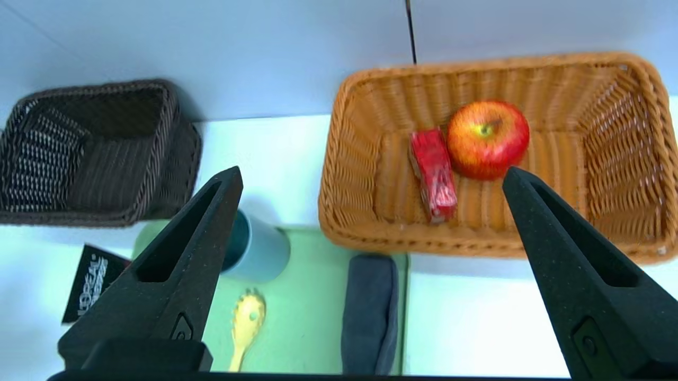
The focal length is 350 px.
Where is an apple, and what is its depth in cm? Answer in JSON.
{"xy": [488, 133], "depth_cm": 32.5}
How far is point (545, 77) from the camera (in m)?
0.336
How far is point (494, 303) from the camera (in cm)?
35.2
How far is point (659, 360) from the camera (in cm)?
6.2
